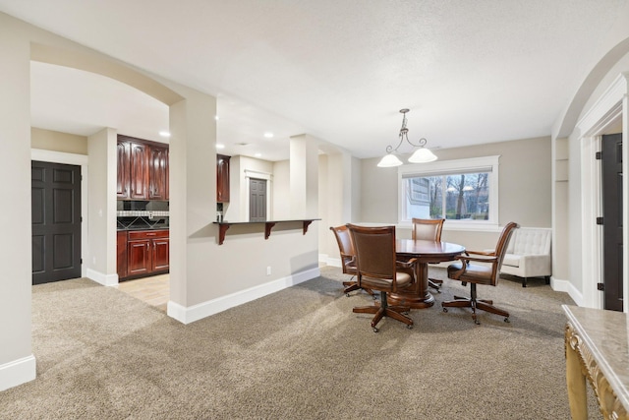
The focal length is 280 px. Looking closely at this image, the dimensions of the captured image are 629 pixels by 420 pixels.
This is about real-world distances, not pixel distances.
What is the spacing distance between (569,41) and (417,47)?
3.66 ft

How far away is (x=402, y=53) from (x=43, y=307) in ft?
15.3

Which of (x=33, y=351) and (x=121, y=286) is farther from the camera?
(x=121, y=286)

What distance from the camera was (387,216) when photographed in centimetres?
612

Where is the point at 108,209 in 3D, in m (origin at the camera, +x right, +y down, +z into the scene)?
(-3.23, -0.02, 4.32)

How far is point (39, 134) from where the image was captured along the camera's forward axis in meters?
4.15

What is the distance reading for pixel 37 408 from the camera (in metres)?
1.58

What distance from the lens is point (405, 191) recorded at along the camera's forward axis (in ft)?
19.7

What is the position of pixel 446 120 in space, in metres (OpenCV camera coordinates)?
(1.86, -1.26, 3.87)

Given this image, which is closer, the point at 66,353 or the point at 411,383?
the point at 411,383

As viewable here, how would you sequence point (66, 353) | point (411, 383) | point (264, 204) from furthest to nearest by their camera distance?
point (264, 204), point (66, 353), point (411, 383)

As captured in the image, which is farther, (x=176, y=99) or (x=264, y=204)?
(x=264, y=204)

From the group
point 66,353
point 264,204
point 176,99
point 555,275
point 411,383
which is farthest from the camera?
point 264,204

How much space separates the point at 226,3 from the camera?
1687mm

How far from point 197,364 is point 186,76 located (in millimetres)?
2493

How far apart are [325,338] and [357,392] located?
0.75 metres

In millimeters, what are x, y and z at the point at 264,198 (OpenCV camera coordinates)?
(-1255, -298, 6961)

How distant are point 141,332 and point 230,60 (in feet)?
8.51

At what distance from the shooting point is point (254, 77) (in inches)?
104

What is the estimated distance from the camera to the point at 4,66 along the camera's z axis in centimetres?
172

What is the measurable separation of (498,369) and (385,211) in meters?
4.32

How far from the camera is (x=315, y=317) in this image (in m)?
2.96

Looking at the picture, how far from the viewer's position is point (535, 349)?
2.24 m
